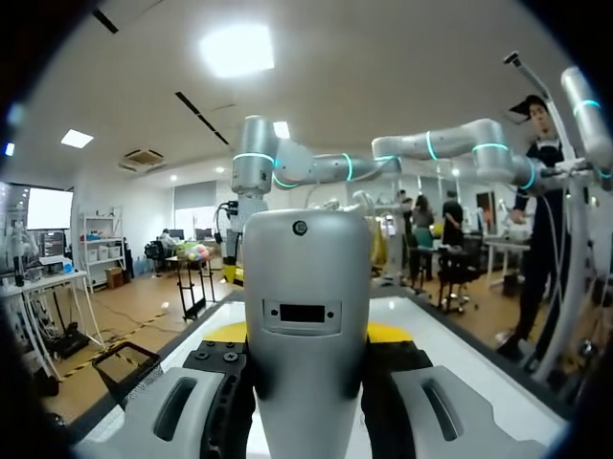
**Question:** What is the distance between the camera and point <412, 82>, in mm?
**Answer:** About 1607 millimeters.

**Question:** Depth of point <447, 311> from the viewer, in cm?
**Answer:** About 181.1 centimeters.

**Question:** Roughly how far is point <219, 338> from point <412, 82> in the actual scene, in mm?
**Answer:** About 2667 millimeters.

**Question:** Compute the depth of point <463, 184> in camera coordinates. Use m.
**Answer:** About 3.763 meters.

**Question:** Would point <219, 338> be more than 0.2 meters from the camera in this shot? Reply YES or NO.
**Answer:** NO.

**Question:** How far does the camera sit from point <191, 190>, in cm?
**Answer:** About 462.9 centimeters.

